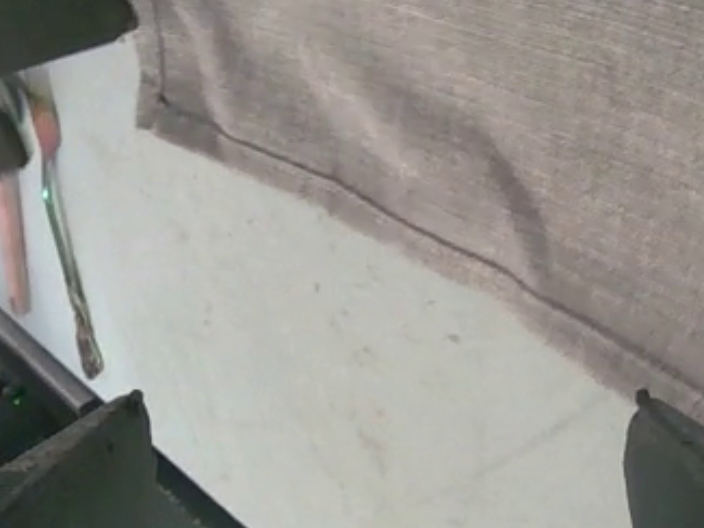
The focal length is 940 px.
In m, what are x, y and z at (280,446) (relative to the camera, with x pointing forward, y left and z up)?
(0.364, 0.027, -0.072)

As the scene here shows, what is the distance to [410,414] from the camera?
282mm

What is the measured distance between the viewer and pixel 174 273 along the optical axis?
0.380m

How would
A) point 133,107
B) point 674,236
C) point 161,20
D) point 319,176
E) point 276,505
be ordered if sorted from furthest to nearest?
point 276,505, point 133,107, point 161,20, point 319,176, point 674,236

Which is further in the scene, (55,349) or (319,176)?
(55,349)

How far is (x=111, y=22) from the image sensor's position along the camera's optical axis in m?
0.241

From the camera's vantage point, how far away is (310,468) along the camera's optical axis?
351 millimetres

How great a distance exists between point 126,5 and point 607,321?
0.464ft

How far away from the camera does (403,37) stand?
0.220m

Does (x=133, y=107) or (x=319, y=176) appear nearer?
(x=319, y=176)

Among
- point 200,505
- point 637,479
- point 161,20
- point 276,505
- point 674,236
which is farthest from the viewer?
point 200,505

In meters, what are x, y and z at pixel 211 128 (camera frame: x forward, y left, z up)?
(0.286, 0.042, 0.041)

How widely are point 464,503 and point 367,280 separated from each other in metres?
0.073

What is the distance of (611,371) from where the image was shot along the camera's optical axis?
20.5 cm

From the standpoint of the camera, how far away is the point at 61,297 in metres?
0.506

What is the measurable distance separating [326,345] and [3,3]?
137 mm

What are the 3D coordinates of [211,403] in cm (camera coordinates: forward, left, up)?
(40.0, 5.9, -6.0)

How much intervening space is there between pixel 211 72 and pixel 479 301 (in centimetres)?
11.7

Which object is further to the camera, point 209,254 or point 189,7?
point 209,254

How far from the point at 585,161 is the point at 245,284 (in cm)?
16.9

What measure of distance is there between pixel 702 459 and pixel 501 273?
11.4cm

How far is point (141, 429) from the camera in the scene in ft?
0.474

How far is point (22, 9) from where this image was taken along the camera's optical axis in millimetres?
240
